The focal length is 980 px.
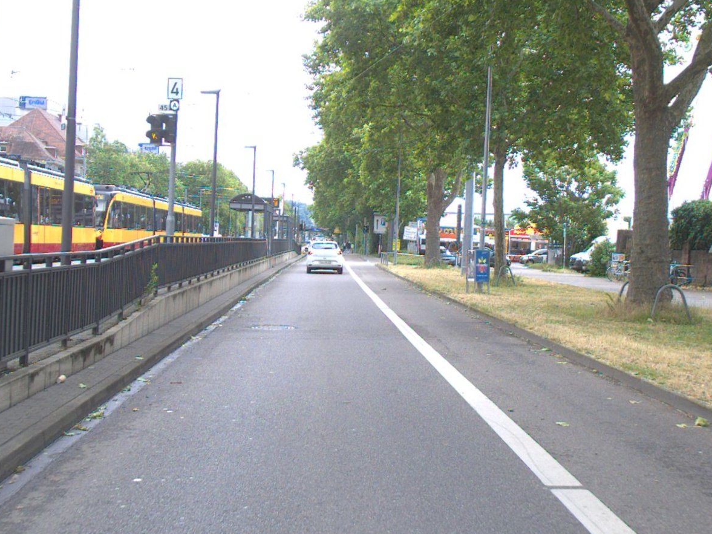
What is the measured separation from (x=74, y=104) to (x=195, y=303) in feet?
30.8

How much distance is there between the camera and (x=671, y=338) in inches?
625

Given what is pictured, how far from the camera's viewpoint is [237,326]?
1813 centimetres

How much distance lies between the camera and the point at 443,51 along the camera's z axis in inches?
1226

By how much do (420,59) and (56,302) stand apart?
26.0 meters

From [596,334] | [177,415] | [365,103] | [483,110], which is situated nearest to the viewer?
[177,415]

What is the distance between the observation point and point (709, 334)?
55.6 feet

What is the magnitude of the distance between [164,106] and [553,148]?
78.1 feet

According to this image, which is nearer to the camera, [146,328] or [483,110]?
[146,328]

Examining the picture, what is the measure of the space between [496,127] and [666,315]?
58.5 ft

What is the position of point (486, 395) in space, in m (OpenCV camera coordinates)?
(1.34, 1.25, 10.10)

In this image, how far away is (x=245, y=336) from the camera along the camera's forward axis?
16221mm

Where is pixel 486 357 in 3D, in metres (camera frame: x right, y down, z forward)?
(1.81, 1.19, 13.65)

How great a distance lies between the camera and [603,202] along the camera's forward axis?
75056mm

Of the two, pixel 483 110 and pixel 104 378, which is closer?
pixel 104 378

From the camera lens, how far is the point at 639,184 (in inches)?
788

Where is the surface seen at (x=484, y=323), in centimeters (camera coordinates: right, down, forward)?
(255, 106, 1939)

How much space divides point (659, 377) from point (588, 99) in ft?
75.8

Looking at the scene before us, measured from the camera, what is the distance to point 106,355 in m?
11.5

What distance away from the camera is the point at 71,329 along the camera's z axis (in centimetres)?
1024

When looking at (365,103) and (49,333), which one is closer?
(49,333)

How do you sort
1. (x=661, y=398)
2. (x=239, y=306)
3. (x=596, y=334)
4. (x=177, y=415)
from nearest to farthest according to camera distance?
(x=177, y=415)
(x=661, y=398)
(x=596, y=334)
(x=239, y=306)

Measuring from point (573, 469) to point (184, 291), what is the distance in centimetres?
1206
